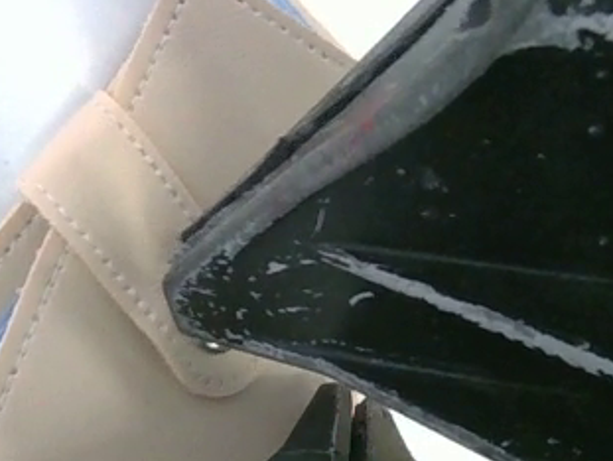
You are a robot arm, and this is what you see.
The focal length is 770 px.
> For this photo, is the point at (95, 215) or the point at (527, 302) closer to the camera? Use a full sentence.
Comparing how far the point at (95, 215) and the point at (527, 302) are from the camera, the nearer is the point at (527, 302).
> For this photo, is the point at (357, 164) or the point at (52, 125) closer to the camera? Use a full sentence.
Comparing how far the point at (357, 164) and the point at (52, 125) are from the camera, the nearer is the point at (357, 164).
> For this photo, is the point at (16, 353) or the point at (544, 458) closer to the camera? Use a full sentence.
Comparing how far the point at (16, 353) and the point at (544, 458) are from the camera, the nearer is the point at (544, 458).
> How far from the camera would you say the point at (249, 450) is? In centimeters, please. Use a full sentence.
Seen from the camera, the point at (249, 450) lies at a depth of 13.5 cm.
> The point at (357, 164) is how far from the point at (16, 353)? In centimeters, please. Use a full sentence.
The point at (16, 353) and the point at (357, 164) are 6.6 cm apart.
